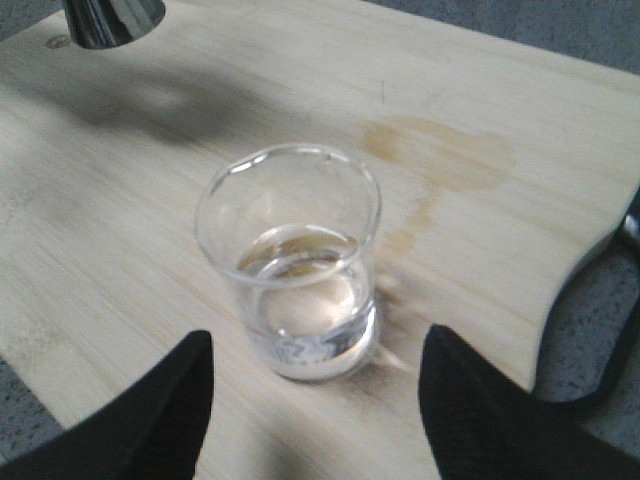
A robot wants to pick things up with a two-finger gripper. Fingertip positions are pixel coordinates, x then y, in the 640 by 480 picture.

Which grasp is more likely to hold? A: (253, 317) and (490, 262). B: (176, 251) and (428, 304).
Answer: B

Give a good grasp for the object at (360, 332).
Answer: [[185, 296], [413, 243]]

